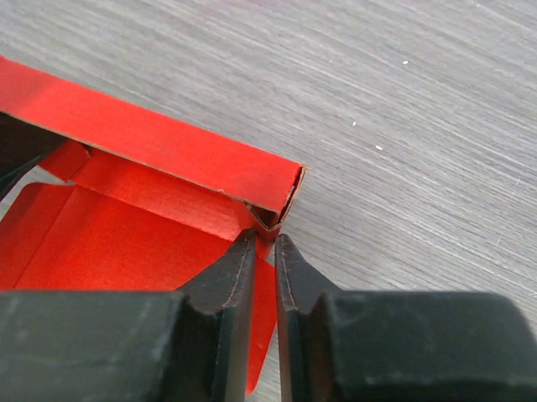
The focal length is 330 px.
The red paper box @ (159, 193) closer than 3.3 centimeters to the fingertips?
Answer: no
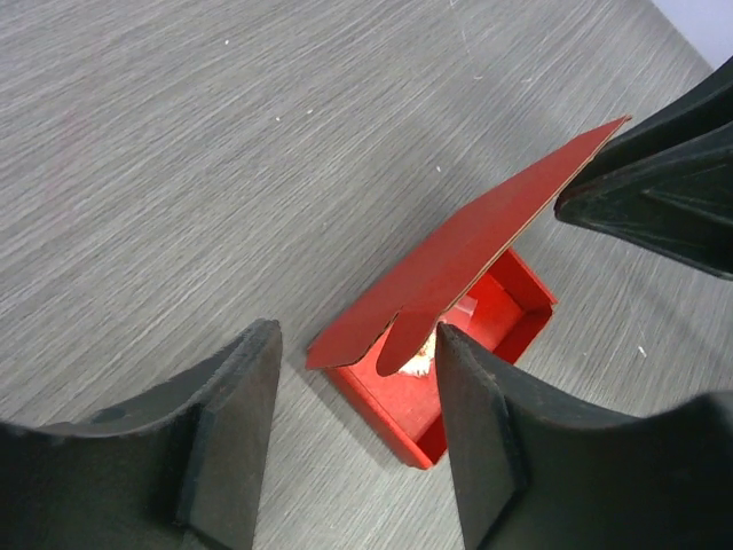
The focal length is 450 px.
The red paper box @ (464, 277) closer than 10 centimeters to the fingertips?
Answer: yes
